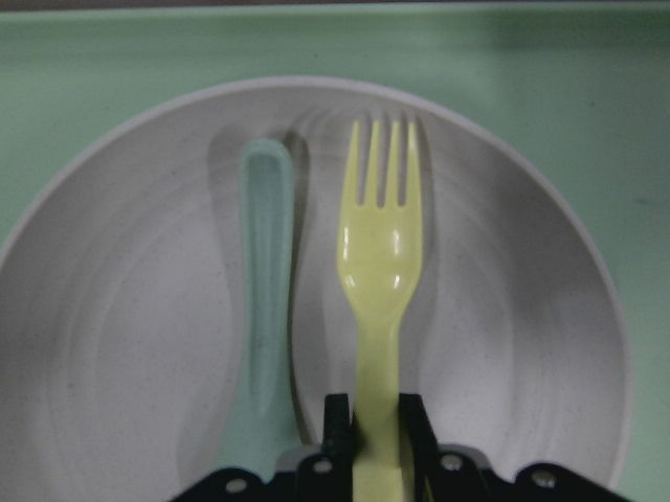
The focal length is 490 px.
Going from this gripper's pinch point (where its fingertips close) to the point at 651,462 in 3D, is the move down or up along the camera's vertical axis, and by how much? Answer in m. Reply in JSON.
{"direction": "down", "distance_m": 0.021}

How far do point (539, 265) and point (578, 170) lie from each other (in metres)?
0.037

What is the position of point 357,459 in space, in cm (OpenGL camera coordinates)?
(0.7, -6.4, -15.0)

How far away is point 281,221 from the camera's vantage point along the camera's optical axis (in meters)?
0.153

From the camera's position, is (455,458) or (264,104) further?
(264,104)

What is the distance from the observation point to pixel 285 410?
0.164 m

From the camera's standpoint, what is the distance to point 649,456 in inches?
7.11

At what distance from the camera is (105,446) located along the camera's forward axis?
0.163m

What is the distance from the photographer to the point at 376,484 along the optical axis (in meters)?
0.151

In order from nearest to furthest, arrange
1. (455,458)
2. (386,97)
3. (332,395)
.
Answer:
(455,458) < (386,97) < (332,395)

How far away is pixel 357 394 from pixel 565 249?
0.256 feet

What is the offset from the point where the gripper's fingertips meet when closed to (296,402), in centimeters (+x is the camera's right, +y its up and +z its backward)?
(-2.6, 0.6, -0.7)

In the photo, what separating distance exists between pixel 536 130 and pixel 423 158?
0.142 ft

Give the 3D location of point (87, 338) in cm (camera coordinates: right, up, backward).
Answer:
(-8.1, -2.8, -15.8)

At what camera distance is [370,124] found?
148 millimetres

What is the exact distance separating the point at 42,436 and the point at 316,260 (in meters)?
0.104

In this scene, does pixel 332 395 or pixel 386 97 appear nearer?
pixel 386 97

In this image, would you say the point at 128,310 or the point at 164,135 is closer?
the point at 164,135

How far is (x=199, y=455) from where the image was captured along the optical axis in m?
0.167

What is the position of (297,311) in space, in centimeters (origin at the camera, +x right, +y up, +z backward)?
(-1.3, -2.0, -16.3)

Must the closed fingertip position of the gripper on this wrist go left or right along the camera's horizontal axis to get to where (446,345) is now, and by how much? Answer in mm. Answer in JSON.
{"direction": "right", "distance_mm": 26}

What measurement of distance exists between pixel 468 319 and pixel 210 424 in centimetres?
9.5

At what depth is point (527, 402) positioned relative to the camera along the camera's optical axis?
173 millimetres

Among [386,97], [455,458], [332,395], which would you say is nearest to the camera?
[455,458]

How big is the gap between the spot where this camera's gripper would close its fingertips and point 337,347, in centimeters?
2.8

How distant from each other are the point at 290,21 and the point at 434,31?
46 millimetres

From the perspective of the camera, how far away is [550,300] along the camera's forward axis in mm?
164
